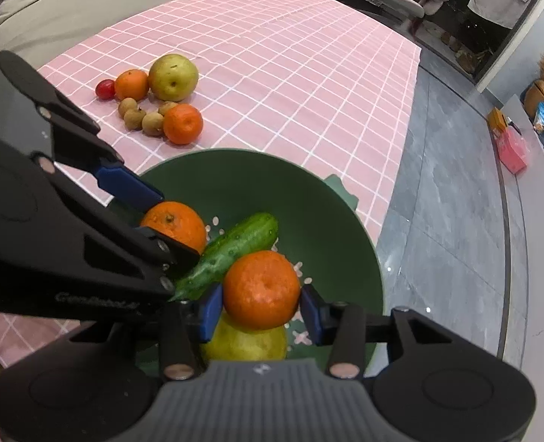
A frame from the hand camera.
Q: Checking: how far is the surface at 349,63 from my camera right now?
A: 19.4 inches, roughly.
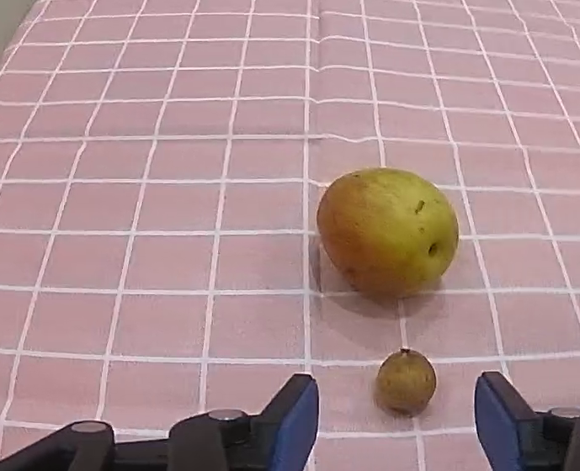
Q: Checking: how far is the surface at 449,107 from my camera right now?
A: 16.4 inches, roughly.
